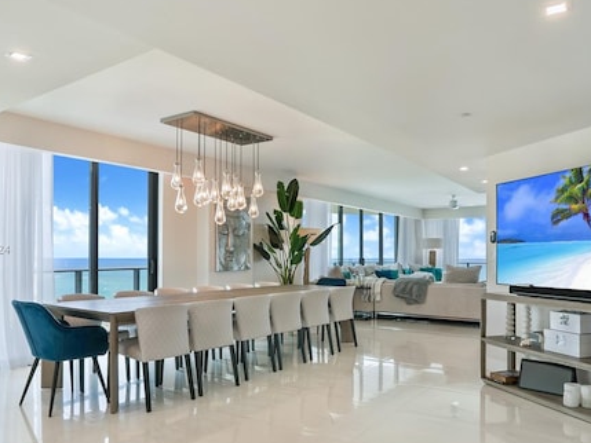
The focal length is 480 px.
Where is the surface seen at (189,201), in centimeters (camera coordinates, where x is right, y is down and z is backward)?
(-162, -30, -729)

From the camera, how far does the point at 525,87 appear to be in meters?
3.23

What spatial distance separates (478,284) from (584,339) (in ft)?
15.9

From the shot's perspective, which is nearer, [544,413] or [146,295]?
[544,413]

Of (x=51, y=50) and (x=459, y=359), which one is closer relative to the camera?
(x=51, y=50)

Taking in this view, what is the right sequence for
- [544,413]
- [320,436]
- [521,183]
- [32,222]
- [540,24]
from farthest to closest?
[32,222], [521,183], [544,413], [320,436], [540,24]

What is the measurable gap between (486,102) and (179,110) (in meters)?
2.84

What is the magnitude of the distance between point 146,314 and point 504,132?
11.2ft

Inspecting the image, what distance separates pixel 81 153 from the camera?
5487 millimetres

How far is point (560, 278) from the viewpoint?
3.90 meters

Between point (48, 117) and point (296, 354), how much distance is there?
3.76 m

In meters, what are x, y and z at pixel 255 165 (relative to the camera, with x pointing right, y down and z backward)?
(-0.65, -0.89, -7.81)

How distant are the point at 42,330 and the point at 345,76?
9.26ft

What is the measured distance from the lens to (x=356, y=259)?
13.3 m

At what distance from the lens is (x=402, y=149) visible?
5.20 meters

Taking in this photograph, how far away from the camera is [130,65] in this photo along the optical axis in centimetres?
368

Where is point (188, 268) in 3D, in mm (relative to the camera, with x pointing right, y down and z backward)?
(-1655, 736, -7284)

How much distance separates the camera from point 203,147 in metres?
6.59

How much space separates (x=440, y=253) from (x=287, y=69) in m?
12.7

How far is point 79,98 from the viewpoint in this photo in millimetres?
4425

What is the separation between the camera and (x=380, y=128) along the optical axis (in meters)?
4.35

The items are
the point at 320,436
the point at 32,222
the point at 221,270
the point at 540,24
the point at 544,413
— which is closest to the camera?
the point at 540,24

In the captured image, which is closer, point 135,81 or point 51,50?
point 51,50
